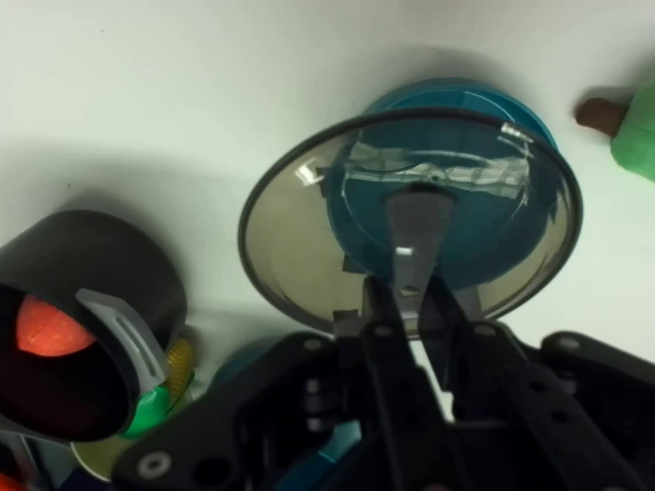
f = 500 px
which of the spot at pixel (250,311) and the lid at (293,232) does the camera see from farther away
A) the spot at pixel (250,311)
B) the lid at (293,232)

A) the spot at pixel (250,311)

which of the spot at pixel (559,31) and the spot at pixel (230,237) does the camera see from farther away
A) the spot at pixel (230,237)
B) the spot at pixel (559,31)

A) the spot at pixel (230,237)

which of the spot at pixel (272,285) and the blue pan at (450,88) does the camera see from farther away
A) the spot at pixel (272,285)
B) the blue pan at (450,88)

B) the blue pan at (450,88)

